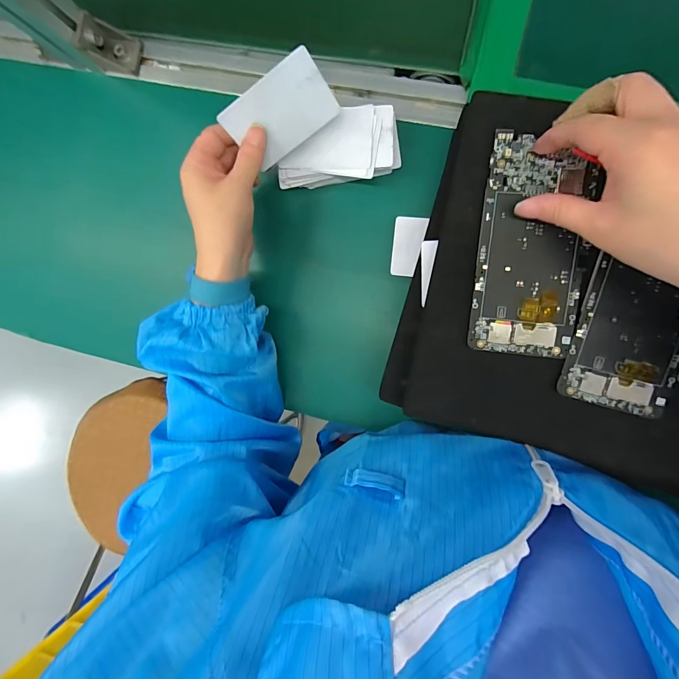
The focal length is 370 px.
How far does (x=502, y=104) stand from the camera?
9.66 inches

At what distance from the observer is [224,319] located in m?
0.304

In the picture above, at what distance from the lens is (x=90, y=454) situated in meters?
0.723

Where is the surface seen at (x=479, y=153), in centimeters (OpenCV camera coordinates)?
(10.1, -13.6, 25.4)

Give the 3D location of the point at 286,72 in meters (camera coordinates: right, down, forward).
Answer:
(-0.040, -0.204, 0.267)

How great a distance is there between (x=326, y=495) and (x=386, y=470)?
48mm

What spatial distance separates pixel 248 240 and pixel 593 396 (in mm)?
291

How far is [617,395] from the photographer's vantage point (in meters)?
0.261

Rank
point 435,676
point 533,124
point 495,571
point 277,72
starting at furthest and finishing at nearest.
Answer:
point 277,72 > point 533,124 > point 495,571 > point 435,676

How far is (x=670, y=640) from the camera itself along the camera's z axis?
6.09 inches

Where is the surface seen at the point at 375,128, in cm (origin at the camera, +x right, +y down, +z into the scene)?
(3.2, -18.9, 31.2)

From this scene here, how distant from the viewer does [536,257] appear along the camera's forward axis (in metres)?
0.257

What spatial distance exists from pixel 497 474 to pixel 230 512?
0.182 m

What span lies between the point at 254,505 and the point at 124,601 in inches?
3.41

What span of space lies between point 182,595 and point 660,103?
1.204 feet

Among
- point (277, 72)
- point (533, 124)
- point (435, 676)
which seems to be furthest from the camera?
point (277, 72)

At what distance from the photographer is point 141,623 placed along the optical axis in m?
0.205

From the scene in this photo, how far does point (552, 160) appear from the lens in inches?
9.58

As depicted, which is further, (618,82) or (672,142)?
(618,82)

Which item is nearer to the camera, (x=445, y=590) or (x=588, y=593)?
(x=445, y=590)

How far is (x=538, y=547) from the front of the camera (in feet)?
0.685

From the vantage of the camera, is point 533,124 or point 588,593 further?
point 533,124

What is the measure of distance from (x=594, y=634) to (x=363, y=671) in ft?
0.369
